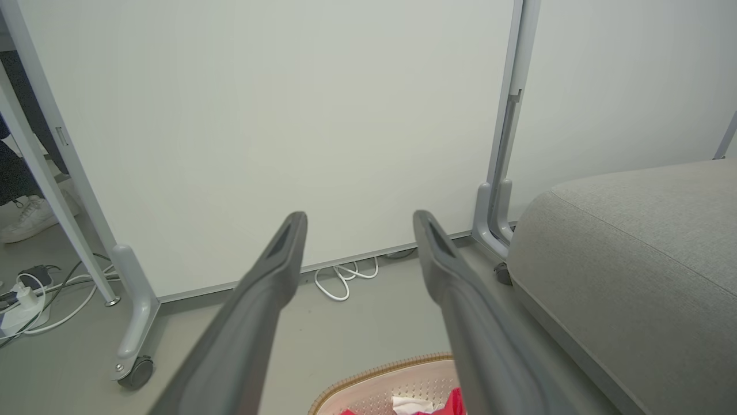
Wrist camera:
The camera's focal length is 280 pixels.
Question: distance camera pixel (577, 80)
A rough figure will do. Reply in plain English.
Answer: From where the picture was taken, pixel (577, 80) is about 785 millimeters away.

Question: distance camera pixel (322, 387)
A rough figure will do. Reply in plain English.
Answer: From where the picture was taken, pixel (322, 387) is about 566 millimeters away.

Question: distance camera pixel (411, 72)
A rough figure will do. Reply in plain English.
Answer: From where the picture was taken, pixel (411, 72) is about 646 millimeters away.

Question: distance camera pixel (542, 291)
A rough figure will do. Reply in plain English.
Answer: From where the picture was taken, pixel (542, 291) is about 571 millimeters away.

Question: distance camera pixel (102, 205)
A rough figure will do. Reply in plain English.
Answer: From where the picture was taken, pixel (102, 205) is about 572 millimeters away.

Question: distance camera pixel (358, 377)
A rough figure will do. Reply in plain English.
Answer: From where the picture was taken, pixel (358, 377) is about 424 millimeters away.

